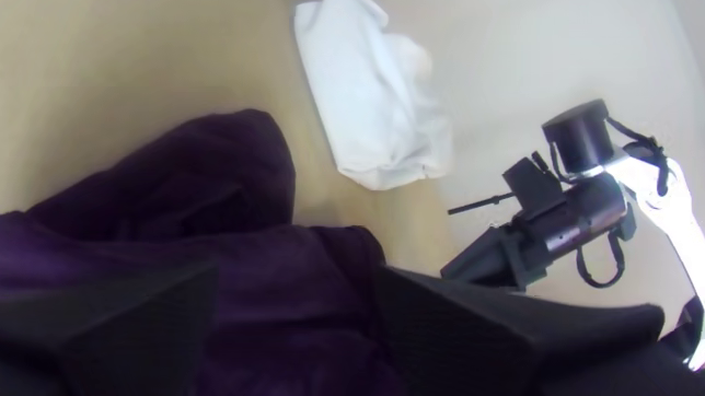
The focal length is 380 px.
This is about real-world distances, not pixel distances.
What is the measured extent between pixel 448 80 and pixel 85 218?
177.0cm

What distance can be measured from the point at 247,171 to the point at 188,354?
0.157m

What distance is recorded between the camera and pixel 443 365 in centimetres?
7.2

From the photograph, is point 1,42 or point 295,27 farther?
point 295,27

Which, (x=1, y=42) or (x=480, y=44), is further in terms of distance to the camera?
(x=480, y=44)

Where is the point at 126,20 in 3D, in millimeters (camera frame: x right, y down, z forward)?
(-150, -122, 202)

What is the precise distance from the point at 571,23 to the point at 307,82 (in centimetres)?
159.9

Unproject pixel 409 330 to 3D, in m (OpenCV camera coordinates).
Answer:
(0.015, 0.032, 0.088)

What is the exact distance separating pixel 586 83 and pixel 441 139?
4.679 ft

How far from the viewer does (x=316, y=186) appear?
34.7cm

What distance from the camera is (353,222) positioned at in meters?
0.385

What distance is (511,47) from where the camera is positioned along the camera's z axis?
153.7 cm

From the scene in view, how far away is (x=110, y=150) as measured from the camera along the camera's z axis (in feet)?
0.586

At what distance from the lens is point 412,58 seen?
1.717ft

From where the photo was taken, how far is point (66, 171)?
0.153 m

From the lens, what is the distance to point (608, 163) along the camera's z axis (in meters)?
0.297

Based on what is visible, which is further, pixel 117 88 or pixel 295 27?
pixel 295 27
